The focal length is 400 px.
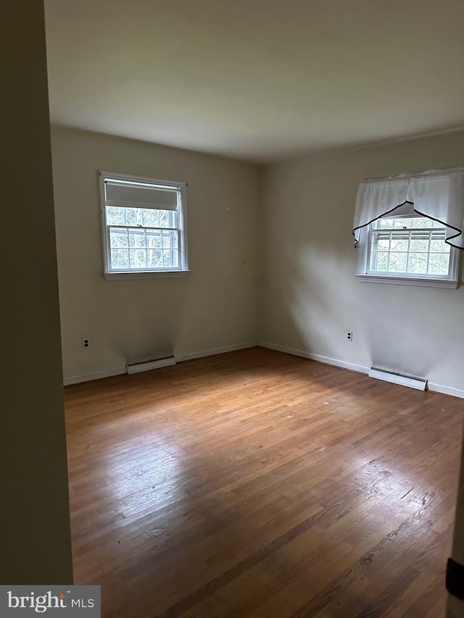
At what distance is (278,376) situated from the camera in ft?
15.1

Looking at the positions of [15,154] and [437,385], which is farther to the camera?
[437,385]

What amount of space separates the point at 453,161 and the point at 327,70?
1973 mm

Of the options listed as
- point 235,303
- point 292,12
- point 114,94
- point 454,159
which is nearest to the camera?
point 292,12

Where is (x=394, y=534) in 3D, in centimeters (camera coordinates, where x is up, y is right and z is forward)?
(-117, 84, 205)

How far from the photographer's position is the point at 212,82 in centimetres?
270

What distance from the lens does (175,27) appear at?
2.04m

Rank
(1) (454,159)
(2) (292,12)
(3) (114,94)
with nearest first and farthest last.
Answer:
1. (2) (292,12)
2. (3) (114,94)
3. (1) (454,159)

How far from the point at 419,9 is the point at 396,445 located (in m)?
2.68

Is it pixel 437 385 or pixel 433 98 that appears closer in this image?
pixel 433 98

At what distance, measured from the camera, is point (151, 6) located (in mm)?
1863

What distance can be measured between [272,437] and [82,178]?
10.3ft

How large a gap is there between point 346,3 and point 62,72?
1.78 m

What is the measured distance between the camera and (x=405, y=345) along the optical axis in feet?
14.1

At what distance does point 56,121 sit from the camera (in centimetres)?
364

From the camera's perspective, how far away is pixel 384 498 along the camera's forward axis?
2.34 m

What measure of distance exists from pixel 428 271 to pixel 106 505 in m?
3.60

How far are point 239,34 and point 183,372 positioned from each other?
11.4 ft

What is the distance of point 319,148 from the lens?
4539 millimetres

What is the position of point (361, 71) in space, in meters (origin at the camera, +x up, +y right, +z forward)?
(1.51, 0.82, 2.52)

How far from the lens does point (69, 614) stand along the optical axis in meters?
1.32

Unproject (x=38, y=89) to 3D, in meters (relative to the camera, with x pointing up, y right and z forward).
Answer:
(0.60, -0.53, 1.08)

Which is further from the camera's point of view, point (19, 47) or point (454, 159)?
point (454, 159)
